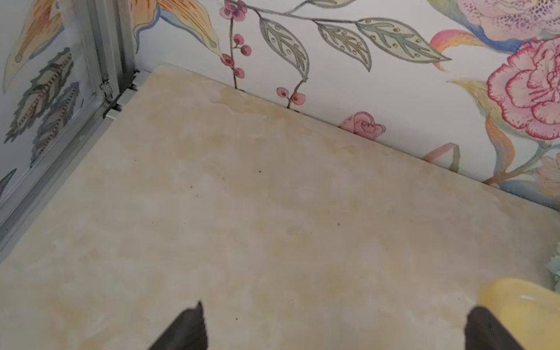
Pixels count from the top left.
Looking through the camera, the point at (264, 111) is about 42.5 centimetres away.
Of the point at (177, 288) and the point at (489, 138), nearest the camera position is the point at (177, 288).
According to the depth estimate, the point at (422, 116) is 38.7 centimetres from the camera.
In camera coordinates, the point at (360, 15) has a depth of 32.1 centimetres.
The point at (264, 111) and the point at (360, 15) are 15.0 centimetres apart.
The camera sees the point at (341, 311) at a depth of 33.2 centimetres.
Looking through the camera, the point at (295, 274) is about 34.3 centimetres away.
